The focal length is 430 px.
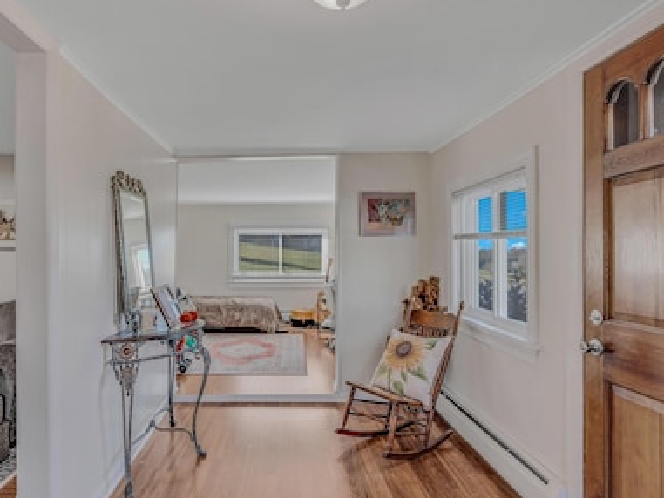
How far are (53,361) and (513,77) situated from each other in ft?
8.40

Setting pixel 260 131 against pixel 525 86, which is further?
pixel 260 131

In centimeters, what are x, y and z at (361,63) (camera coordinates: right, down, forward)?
(12, -87, 206)

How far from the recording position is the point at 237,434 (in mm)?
3043

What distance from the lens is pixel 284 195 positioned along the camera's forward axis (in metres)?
7.17

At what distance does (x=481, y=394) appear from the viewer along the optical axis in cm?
308

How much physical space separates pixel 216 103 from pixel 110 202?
2.83ft

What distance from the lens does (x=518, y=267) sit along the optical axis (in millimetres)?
2890

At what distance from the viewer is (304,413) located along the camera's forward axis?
3510 mm

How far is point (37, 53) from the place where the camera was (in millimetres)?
1615

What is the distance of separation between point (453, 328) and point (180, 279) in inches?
244

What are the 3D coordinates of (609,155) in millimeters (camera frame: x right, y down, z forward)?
(1089, -375, 1887)

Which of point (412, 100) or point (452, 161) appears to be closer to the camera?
point (412, 100)

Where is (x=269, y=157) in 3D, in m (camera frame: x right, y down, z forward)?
(-0.59, -0.81, 3.78)

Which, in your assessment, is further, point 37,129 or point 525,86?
point 525,86

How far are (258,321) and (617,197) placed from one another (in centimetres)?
571

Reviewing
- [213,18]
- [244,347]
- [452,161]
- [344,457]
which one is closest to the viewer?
[213,18]

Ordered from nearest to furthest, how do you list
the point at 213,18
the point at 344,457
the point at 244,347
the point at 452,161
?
the point at 213,18 → the point at 344,457 → the point at 452,161 → the point at 244,347

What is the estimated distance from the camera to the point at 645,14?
1.72m

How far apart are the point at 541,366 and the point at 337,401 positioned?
1.87 metres

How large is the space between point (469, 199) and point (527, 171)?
98cm

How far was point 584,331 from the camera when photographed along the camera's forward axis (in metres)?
2.01

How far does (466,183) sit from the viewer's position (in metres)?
3.27
